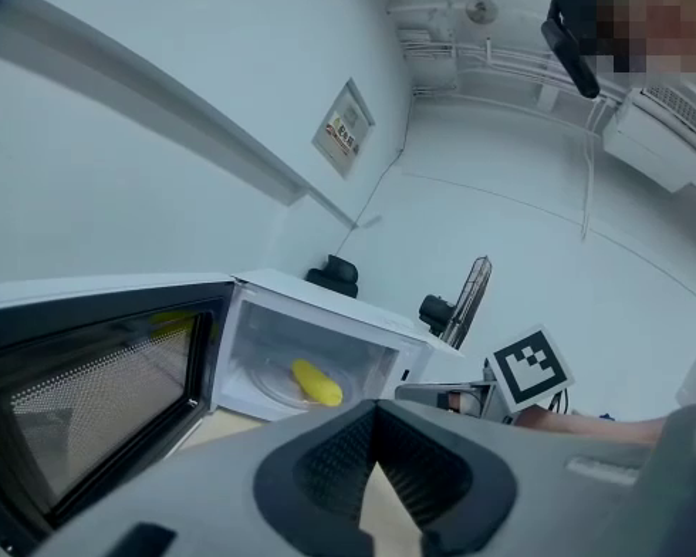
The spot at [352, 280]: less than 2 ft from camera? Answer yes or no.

No.

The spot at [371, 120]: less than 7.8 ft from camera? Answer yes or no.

Yes.

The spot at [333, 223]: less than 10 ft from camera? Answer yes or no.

Yes.

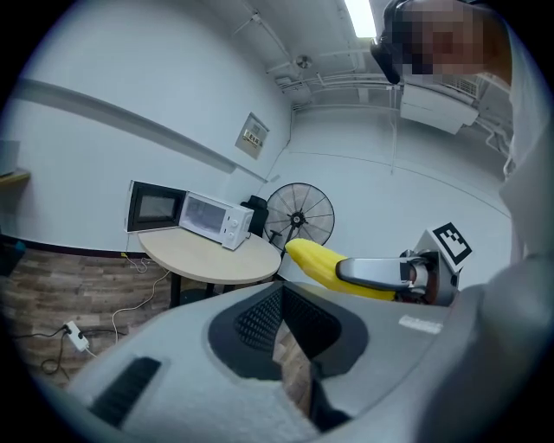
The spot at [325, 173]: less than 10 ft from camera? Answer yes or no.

Yes.

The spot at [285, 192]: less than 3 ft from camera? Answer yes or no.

No.

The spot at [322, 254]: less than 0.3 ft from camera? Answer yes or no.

No.

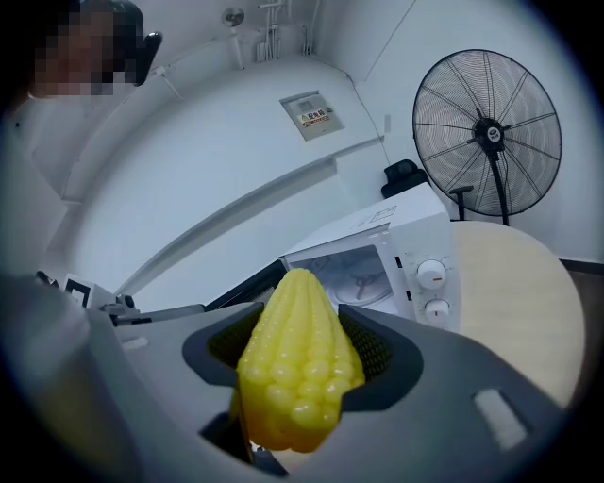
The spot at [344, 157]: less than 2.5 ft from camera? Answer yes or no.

No.

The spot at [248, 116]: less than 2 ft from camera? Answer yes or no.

No.

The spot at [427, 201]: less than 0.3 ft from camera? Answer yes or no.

No.

